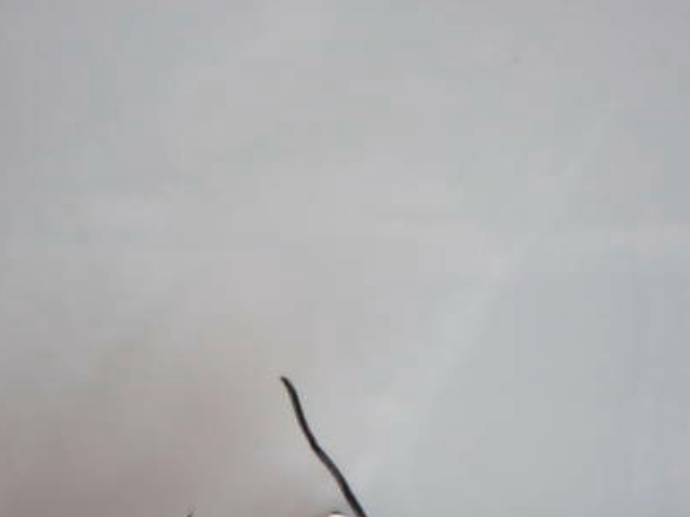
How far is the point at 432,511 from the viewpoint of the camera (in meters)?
0.188

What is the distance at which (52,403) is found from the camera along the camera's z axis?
0.220 meters

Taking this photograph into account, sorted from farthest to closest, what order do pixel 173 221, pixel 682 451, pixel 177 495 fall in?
pixel 177 495 > pixel 173 221 > pixel 682 451

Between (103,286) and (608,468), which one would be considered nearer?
(608,468)

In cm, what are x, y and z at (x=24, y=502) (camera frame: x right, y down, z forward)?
(-10.0, 7.6, 24.2)

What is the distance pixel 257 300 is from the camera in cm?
18.1

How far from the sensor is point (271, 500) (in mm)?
206

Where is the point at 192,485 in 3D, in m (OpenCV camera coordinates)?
(-0.042, 0.063, 0.214)

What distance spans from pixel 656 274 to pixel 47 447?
0.176 metres

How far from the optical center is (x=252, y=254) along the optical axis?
0.179 m

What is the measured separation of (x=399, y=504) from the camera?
7.50 inches

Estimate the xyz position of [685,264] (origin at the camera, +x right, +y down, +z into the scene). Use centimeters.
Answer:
(6.4, 0.1, 14.5)

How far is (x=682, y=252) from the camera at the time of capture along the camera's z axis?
145 mm

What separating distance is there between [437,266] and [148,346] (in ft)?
0.268

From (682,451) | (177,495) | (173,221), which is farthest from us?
(177,495)

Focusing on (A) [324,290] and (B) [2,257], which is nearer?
(A) [324,290]

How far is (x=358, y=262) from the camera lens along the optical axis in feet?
0.552

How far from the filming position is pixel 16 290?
20.8 centimetres

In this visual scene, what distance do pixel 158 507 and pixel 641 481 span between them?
0.133m

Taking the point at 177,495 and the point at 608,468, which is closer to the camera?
the point at 608,468

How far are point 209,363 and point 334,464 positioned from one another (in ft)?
0.133

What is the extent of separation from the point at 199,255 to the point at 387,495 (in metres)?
0.075
